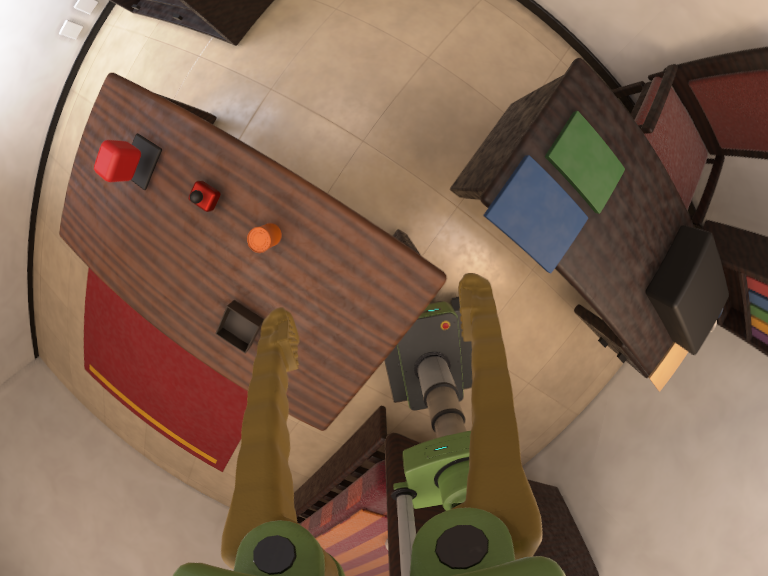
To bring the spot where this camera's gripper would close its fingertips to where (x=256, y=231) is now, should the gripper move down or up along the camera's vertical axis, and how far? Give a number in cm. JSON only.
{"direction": "up", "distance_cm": 14.6}

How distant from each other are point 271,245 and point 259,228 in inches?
2.07

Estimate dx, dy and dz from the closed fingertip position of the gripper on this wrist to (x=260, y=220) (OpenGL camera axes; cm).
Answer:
(-31.8, 18.9, -54.5)

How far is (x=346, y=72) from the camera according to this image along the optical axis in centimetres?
124.8

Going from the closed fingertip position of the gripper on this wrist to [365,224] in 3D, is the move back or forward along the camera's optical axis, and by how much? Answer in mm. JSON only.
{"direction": "forward", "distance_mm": 559}

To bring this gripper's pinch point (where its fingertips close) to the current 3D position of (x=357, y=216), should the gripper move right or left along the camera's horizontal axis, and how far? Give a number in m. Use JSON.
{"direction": "left", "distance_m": 0.062}

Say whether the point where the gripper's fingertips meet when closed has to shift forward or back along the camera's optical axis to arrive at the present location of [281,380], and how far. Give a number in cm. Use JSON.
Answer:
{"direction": "back", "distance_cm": 5.8}

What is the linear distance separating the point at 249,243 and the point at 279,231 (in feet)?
0.302

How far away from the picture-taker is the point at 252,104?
1.280 m

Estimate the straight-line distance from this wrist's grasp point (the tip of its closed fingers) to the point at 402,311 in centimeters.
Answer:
63.9

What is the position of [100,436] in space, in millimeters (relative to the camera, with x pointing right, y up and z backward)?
(-3208, -1681, -1947)

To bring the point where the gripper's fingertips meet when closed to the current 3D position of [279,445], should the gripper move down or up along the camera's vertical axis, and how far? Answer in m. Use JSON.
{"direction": "down", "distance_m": 0.035}

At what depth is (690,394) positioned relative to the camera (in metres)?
1.174

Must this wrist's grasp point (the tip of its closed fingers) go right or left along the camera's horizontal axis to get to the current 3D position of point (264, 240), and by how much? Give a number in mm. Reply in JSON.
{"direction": "left", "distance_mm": 277}

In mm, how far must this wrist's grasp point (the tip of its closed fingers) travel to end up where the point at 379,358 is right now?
709

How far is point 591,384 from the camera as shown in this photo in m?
1.934

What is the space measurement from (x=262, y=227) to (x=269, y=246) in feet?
0.160

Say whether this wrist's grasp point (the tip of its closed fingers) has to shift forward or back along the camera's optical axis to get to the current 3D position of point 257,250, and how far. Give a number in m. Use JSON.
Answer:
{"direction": "forward", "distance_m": 0.489}

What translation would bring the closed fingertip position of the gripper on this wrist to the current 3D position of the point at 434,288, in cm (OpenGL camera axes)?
(14.0, 1.1, -61.5)

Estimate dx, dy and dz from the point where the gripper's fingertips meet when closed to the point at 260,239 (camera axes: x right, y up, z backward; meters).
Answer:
(-0.286, 0.127, -0.479)
